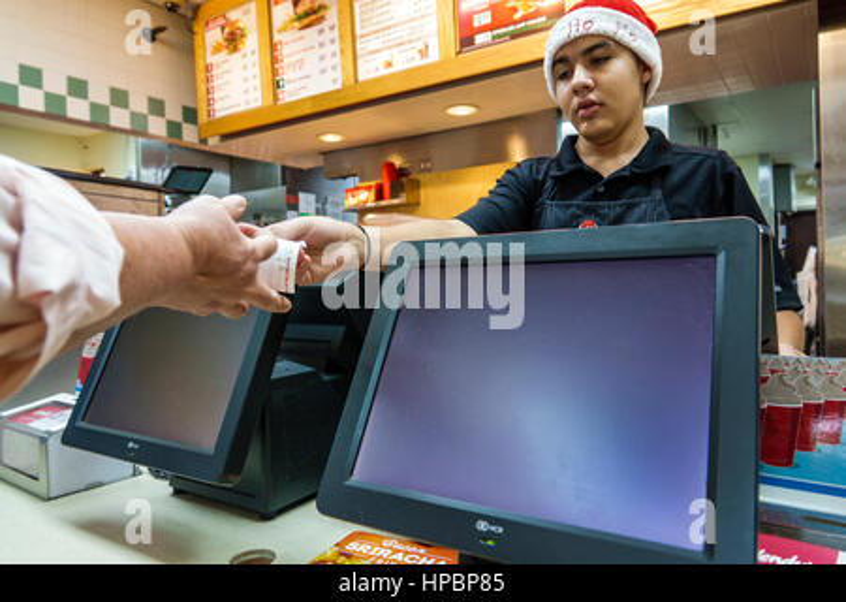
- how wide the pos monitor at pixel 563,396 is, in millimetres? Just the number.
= 368
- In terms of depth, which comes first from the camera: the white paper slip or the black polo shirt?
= white paper slip
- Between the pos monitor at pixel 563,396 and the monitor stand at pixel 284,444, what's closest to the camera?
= pos monitor
